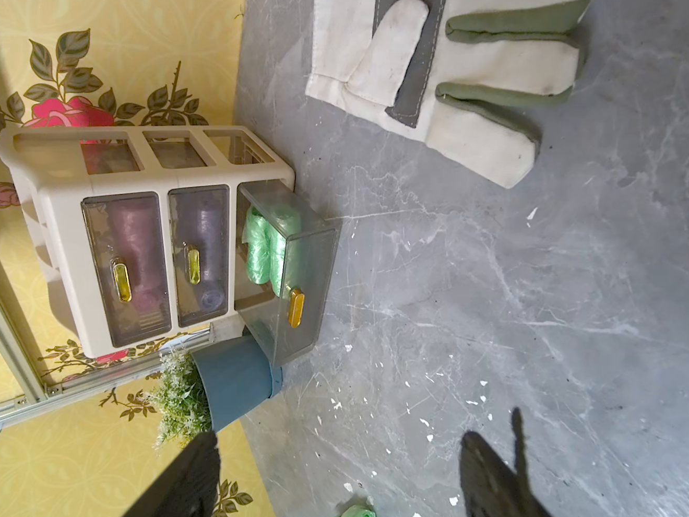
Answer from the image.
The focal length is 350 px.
The depth at the spot at pixel x=384, y=479 is forty-two centimetres.
The z-distance from the camera to the spot at pixel x=680, y=169 is seventeen centimetres.
Along the camera's viewing axis, the spot at pixel x=118, y=58 is forty-seven centimetres out.
The additional distance from the camera to the spot at pixel x=290, y=380, beyond the spot at pixel x=281, y=246, is twenty-two centimetres.
The depth of the spot at pixel x=283, y=188 is forty-two centimetres.
The straight-line distance between the spot at pixel x=384, y=479 and the spot at pixel x=499, y=157 is thirty-six centimetres.
The spot at pixel x=499, y=157 appears at a camera distance of twenty-three centimetres.
